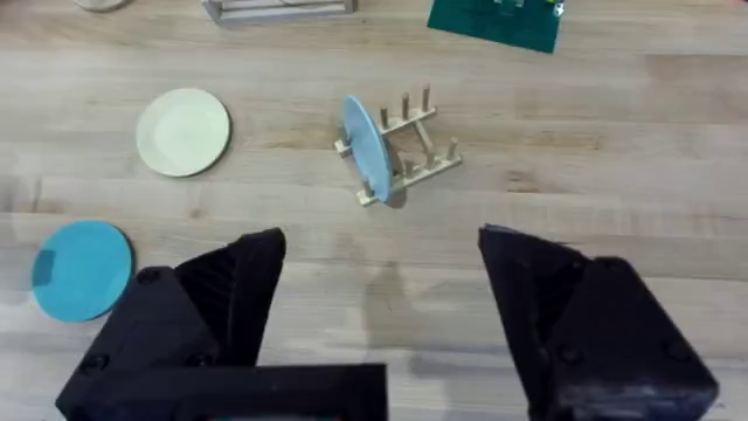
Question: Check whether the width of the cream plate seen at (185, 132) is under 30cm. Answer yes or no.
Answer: Yes.

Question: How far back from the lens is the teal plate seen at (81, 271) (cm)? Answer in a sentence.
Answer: The teal plate seen at (81, 271) appears at a camera distance of 49.0cm.

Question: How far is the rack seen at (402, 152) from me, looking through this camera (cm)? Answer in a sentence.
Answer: The camera is separated from the rack seen at (402, 152) by 51.1cm.

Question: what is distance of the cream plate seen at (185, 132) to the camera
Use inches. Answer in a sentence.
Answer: The estimated depth of the cream plate seen at (185, 132) from the camera is 20.7in.

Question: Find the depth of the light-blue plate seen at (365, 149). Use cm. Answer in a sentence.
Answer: From the viewpoint of this photo, the light-blue plate seen at (365, 149) is 45.8cm away.

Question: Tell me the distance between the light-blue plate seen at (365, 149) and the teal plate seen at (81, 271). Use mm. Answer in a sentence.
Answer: The vector from the light-blue plate seen at (365, 149) to the teal plate seen at (81, 271) has a length of 356mm.

